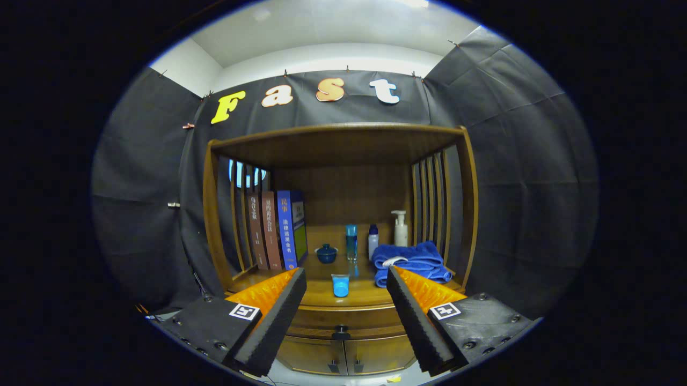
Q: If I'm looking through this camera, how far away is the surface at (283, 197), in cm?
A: 47.3 centimetres
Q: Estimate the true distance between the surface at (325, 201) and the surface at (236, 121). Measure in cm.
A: 105.0 centimetres
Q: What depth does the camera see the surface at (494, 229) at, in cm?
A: 60.4 centimetres
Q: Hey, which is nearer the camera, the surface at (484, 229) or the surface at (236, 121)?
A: The surface at (484, 229)
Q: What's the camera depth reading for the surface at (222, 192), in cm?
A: 92.6 centimetres
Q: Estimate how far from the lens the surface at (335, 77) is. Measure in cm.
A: 107.0 centimetres
